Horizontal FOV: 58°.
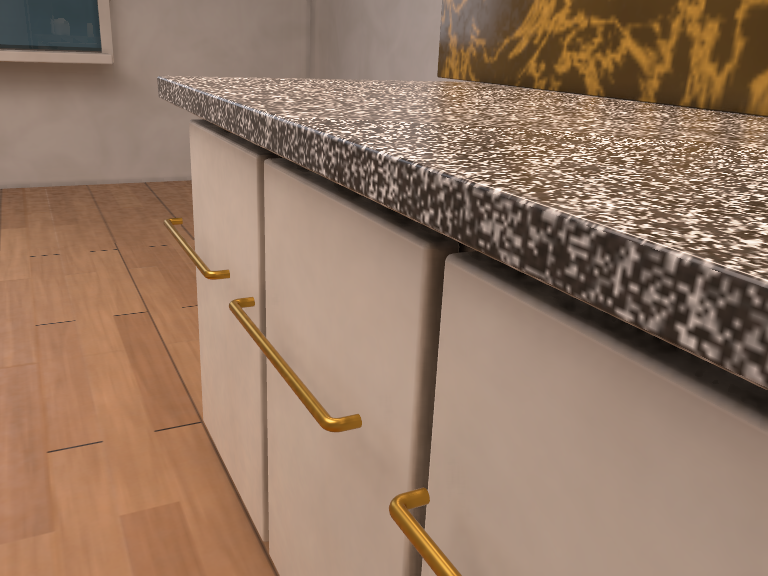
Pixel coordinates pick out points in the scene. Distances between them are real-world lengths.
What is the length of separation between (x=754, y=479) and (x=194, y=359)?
2.114 m

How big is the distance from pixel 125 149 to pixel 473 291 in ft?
15.665

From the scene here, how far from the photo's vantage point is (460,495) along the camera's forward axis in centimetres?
67.4

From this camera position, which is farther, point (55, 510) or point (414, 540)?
point (55, 510)

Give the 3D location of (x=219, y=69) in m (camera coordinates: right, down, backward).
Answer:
(-1.182, -1.569, -5.003)

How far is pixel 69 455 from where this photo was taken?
5.803 ft

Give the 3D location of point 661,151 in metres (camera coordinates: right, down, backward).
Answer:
(0.284, -0.140, -0.713)

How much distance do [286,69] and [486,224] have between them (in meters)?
5.051

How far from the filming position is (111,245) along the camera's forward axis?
3.510 metres

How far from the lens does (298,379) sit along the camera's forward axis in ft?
2.810

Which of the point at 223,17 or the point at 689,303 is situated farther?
the point at 223,17

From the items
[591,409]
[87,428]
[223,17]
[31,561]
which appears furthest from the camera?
[223,17]

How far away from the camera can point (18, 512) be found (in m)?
1.553

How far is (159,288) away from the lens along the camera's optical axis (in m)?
2.951

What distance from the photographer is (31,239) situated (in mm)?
3547

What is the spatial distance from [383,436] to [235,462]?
2.698 ft

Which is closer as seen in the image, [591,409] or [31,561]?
[591,409]

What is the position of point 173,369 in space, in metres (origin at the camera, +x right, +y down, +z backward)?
(-0.679, 0.263, -2.246)

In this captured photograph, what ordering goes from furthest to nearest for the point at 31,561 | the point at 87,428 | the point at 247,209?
the point at 87,428 → the point at 31,561 → the point at 247,209

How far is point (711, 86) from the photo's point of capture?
128.8 cm

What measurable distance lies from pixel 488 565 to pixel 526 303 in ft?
0.859

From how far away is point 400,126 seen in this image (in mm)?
824

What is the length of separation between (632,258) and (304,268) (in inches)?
26.35
